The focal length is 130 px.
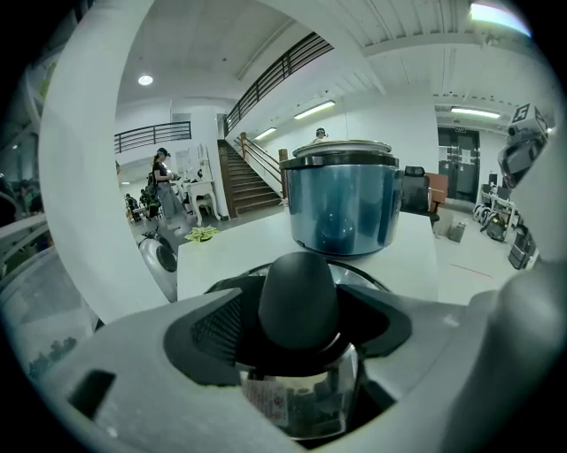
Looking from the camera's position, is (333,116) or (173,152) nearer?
(333,116)

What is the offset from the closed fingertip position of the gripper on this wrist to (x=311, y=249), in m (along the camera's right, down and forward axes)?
(0.039, -0.004, 0.153)

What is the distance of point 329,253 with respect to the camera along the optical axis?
240 mm

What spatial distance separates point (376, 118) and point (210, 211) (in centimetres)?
436.5

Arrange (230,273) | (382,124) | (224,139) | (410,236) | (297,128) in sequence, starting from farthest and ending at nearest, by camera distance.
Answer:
(224,139) > (297,128) > (382,124) > (410,236) > (230,273)

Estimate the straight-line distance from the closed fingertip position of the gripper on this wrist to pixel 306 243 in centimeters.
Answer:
16.0

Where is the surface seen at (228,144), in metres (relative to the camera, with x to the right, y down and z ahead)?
(-2.503, -3.351, 4.832)

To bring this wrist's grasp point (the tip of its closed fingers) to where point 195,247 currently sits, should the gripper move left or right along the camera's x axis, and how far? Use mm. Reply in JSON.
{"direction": "left", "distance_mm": 290}

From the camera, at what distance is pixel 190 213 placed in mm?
3082

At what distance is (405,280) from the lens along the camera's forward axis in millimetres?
181

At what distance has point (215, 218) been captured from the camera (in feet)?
8.298

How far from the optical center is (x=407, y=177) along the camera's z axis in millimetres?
1650

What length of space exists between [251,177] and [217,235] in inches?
138.12

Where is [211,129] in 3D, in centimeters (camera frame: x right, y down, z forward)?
(-135.7, -168.5, 188.1)

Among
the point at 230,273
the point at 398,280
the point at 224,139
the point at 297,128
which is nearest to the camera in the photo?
the point at 398,280

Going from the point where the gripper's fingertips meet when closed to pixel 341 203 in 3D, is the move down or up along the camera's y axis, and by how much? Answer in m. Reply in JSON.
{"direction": "up", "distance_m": 0.086}

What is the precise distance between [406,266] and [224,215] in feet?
8.220

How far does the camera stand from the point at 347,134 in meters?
2.725

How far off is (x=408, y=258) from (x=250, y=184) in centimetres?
349.1

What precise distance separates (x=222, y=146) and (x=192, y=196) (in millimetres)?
3648

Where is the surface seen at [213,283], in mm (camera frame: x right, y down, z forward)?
(-139, 111, 221)

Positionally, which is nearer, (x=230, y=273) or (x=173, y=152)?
(x=230, y=273)

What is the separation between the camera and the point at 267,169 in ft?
11.504

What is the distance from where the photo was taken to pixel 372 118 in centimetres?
216.4

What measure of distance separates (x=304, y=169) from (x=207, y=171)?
271.8 cm

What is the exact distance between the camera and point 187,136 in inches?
166.15

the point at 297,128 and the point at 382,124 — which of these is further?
the point at 297,128
